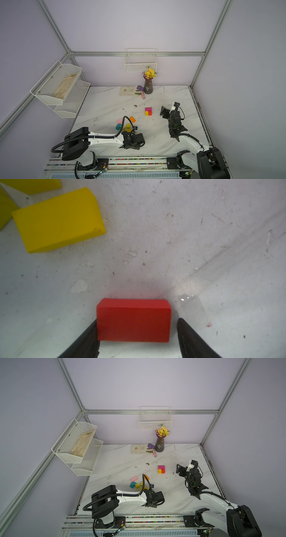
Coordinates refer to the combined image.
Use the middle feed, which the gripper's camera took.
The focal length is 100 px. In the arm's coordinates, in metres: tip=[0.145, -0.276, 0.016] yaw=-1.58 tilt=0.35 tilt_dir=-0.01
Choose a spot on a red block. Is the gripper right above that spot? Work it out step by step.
Red block: pixel (133, 321)
Where the gripper would land: (139, 325)
Gap right in the picture ≈ -0.005 m
Gap up in the picture ≈ 0.011 m
Picture right, in the arm's axes = (cos(yaw), sin(yaw)) = (cos(-1.58), sin(-1.58)) = (-0.009, -1.000)
Picture up, in the arm's axes = (-sin(yaw), cos(yaw)) = (1.000, -0.009)
Move = gap right × picture right + gap up × picture up = -0.005 × (-0.009, -1.000) + 0.011 × (1.000, -0.009) = (0.011, 0.005) m
Target = tip + move = (0.145, -0.276) + (0.011, 0.005) = (0.156, -0.271) m
Distance to move = √(0.011² + 0.005²) = 0.012 m
Lined up (within 0.02 m)? 0.012 < 0.02, so yes
